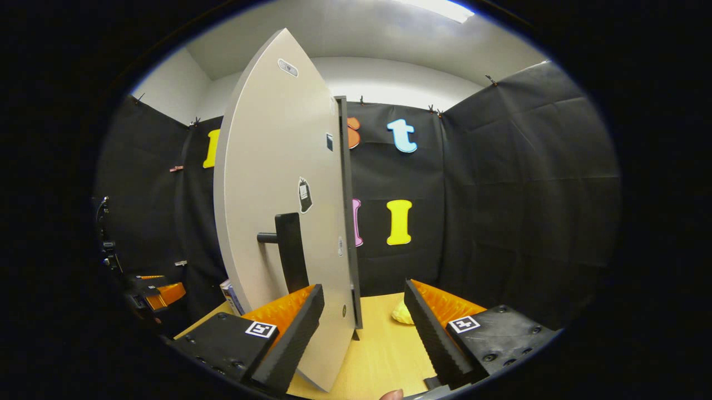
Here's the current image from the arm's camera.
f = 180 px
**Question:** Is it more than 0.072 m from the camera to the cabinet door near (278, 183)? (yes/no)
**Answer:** Yes.

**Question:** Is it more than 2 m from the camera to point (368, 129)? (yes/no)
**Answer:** No.

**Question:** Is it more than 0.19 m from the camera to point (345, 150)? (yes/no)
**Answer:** Yes.

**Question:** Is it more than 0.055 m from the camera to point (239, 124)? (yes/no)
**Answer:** Yes.

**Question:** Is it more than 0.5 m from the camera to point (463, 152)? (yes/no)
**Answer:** Yes.

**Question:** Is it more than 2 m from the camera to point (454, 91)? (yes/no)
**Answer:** No.

